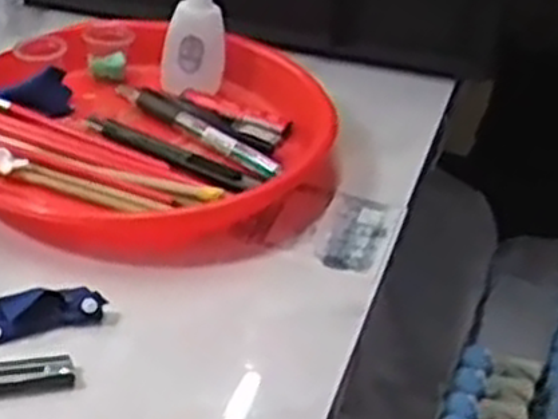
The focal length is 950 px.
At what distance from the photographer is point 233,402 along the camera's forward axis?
452 mm

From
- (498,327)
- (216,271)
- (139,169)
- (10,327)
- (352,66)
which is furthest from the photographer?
(498,327)

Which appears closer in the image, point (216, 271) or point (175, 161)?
point (216, 271)

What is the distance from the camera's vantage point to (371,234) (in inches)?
22.77

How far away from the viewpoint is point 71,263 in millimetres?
524

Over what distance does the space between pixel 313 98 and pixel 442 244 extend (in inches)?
10.52

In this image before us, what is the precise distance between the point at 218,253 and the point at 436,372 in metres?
0.258

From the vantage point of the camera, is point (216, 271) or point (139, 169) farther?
point (139, 169)

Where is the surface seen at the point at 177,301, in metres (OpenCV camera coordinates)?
(-0.055, 0.050, 0.511)

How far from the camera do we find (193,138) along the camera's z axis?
24.72 inches

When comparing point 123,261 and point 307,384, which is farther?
point 123,261

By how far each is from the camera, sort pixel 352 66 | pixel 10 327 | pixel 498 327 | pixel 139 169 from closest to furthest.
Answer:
pixel 10 327 → pixel 139 169 → pixel 352 66 → pixel 498 327

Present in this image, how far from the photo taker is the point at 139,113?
0.648 meters

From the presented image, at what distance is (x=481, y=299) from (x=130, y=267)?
415 millimetres

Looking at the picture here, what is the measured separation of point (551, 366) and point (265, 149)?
344mm

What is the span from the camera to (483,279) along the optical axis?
2.901 feet

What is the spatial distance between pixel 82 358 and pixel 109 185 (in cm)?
14.7

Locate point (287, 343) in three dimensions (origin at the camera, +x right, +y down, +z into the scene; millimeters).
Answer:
(3, 69, 498)

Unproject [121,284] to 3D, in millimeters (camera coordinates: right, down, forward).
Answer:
(-85, 41, 511)

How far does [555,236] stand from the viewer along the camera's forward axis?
0.951 m

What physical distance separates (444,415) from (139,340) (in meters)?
0.312

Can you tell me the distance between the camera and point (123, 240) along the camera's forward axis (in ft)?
1.765

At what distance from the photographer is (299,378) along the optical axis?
47.8 cm
